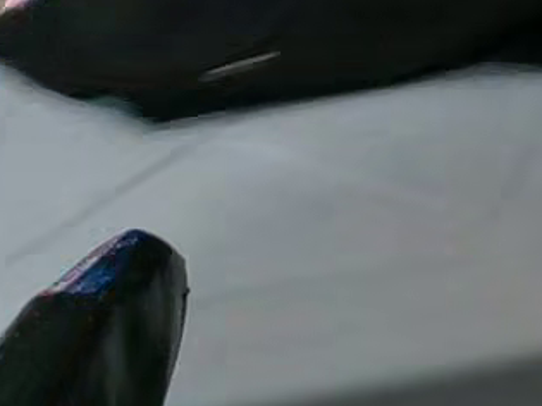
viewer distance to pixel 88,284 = 3.2in.
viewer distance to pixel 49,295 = 3.3in.
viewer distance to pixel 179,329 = 4.2in.
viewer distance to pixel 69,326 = 2.8in.
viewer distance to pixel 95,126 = 10.4in.
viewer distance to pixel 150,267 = 3.6in.
